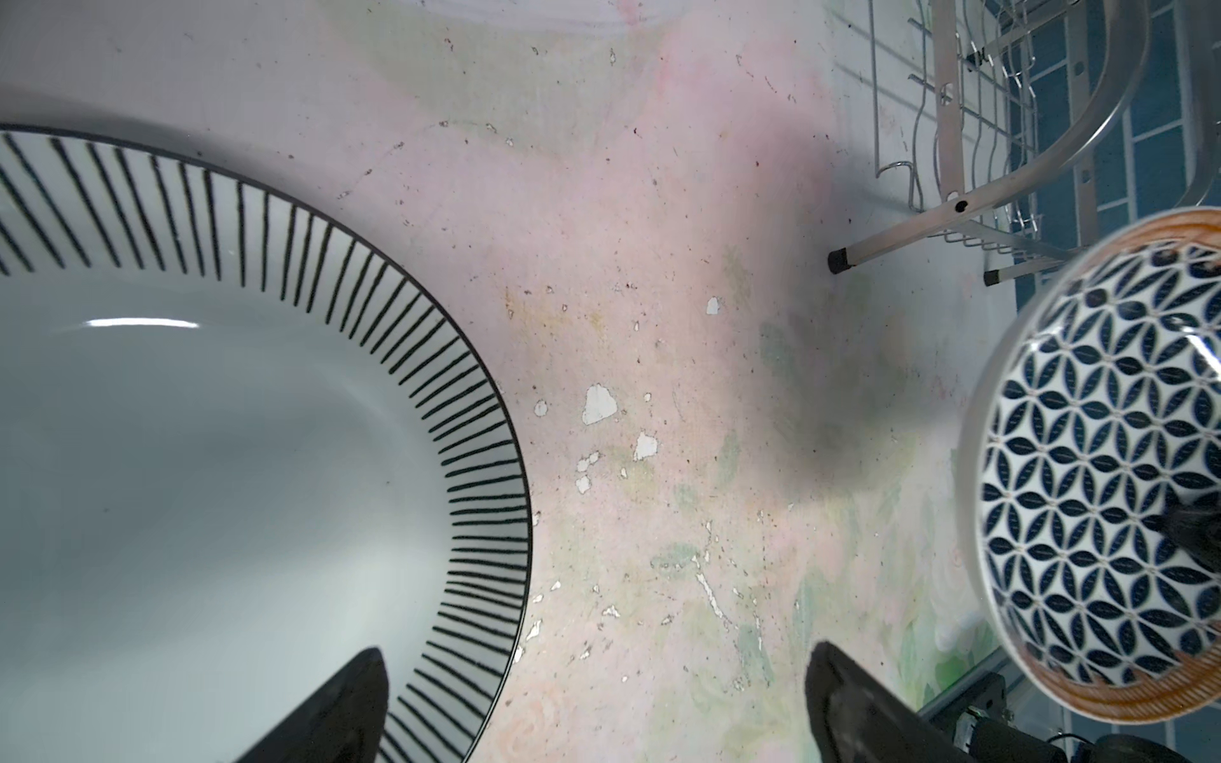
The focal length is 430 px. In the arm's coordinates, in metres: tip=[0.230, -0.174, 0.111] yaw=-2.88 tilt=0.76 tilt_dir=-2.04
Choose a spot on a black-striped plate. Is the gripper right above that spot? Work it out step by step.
Black-striped plate: at (264, 491)
Spot straight below the gripper: (497, 573)
Gap right in the image ≈ -0.070 m
Gap up in the image ≈ 0.029 m
Image right, in the arm's axes = (cos(yaw), sin(yaw)) = (cos(-2.88), sin(-2.88)) = (-0.966, -0.259)
Image up, in the arm's axes = (-sin(yaw), cos(yaw)) = (0.259, -0.966)
Move = gap right · image right + gap up · image up = -0.070 · (-0.966, -0.259) + 0.029 · (0.259, -0.966) = (0.075, -0.010) m
Target = tip + move = (0.230, -0.174) + (0.075, -0.010) = (0.305, -0.184) m
Distance to move = √(0.075² + (-0.010)²) = 0.076 m
Lined up (within 0.02 m)? 0.076 ≥ 0.02, so no
